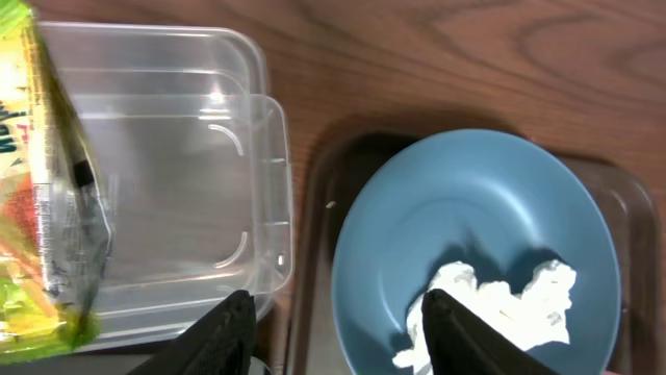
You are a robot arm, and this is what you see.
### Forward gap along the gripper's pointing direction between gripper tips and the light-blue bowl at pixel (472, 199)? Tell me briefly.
I'd say 6.4 inches.

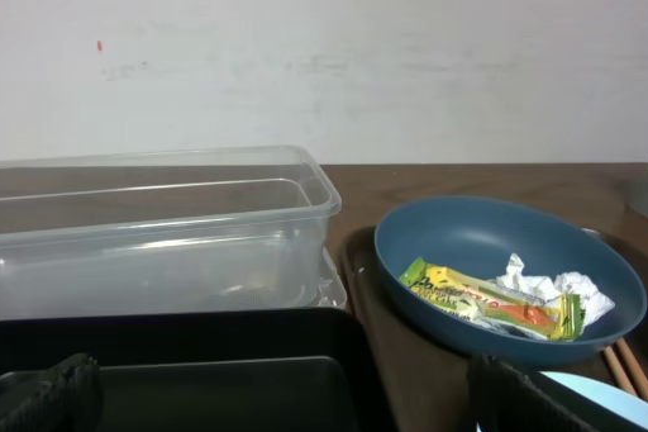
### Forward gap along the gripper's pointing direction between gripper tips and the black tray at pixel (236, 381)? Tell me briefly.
I'd say 5.5 inches.

